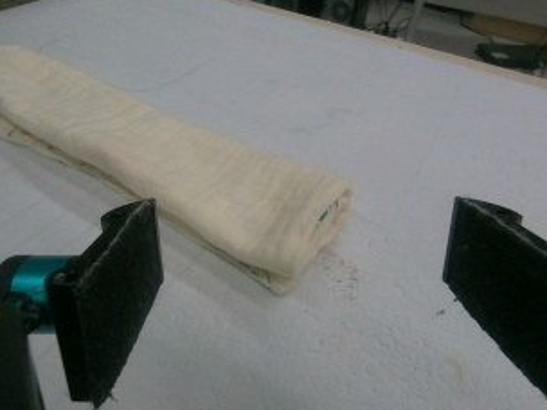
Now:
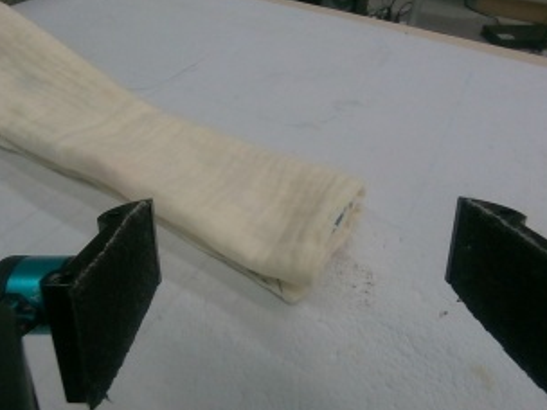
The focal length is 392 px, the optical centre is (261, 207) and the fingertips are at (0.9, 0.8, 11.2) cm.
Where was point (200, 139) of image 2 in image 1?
[200, 138]
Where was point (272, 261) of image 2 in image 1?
[258, 251]
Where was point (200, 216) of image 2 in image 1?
[194, 207]
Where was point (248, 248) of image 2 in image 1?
[236, 238]
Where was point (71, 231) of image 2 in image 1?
[74, 218]
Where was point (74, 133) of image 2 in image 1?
[82, 124]
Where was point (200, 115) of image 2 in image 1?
[199, 118]
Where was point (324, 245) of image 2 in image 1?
[308, 238]
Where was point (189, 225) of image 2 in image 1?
[183, 215]
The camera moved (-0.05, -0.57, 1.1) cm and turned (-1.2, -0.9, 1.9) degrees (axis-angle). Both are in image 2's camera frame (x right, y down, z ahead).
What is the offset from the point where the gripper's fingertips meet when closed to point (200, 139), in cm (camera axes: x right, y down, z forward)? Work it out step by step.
In image 1: (200, 138)
Lens distortion: small
With the camera's turn undone = (200, 138) rotated by (1.2, 0.9, -1.9) degrees = (204, 132)
Disparity in y = 132 - 139 = -7 px, too small to triangulate
Estimated depth ≈ 23.3 cm
Right of the camera = (x - centre x) · depth / focal length = (200 - 261) · 23.3 / 392 = -3.6 cm
Down from the camera = (y - centre y) · depth / focal length = (139 - 207) · 23.3 / 392 = -4.0 cm
From the fingertips = (right, down, depth) - fingertips = (-3.6, -4.0, 23.3) - (0.9, 0.8, 11.2) = (-4.5, -4.8, 12.1) cm
Between the fingers? no
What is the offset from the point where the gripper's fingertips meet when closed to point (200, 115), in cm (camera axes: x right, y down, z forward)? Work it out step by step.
In image 1: (199, 118)
Lens distortion: small
With the camera's turn undone = (199, 118) rotated by (1.2, 0.9, -1.9) degrees = (202, 112)
Disparity in y = 112 - 115 = -3 px, too small to triangulate
Estimated depth ≈ 27.2 cm
Right of the camera = (x - centre x) · depth / focal length = (200 - 261) · 27.2 / 392 = -4.2 cm
Down from the camera = (y - centre y) · depth / focal length = (115 - 207) · 27.2 / 392 = -6.4 cm
From the fingertips = (right, down, depth) - fingertips = (-4.2, -6.4, 27.2) - (0.9, 0.8, 11.2) = (-5.1, -7.2, 16.0) cm
Between the fingers? no
